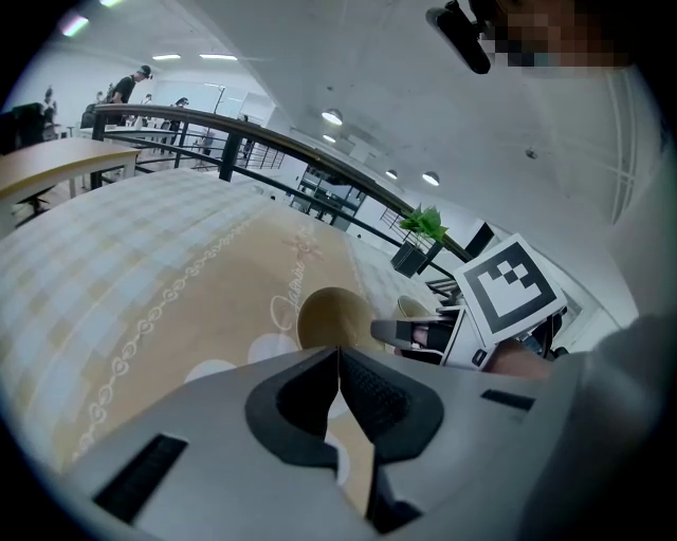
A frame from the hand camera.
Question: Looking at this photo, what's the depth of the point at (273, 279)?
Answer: 26.4 cm.

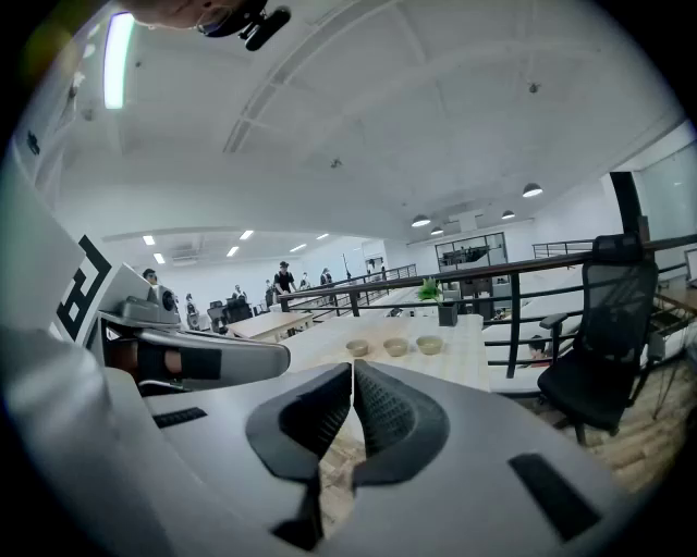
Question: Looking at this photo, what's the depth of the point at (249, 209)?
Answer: 217.2 cm.

